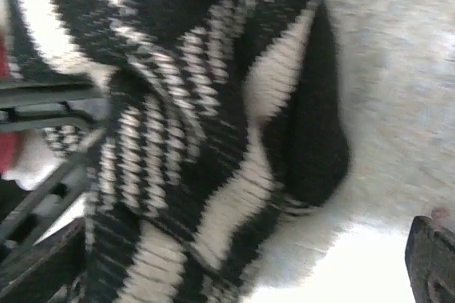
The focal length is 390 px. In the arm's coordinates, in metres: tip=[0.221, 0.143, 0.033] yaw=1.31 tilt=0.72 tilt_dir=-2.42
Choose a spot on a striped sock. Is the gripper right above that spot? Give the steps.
Striped sock: at (179, 56)
Spot straight below the gripper: (251, 239)
Error right in the picture ≈ -0.004 m
Error up in the picture ≈ 0.045 m
Picture right, in the arm's axes = (cos(yaw), sin(yaw)) = (cos(1.31), sin(1.31)) = (0.258, 0.966)
Picture up, in the arm's axes = (-sin(yaw), cos(yaw)) = (-0.966, 0.258)
Move = error right * picture right + error up * picture up = -0.004 * (0.258, 0.966) + 0.045 * (-0.966, 0.258) = (-0.045, 0.008) m
Goal = tip + move = (0.221, 0.143) + (-0.045, 0.008) = (0.176, 0.151) m
Length of the move = sqrt((-0.045)^2 + 0.008^2) = 0.046 m
Lined up (within 0.02 m)? 0.046 >= 0.02, so no
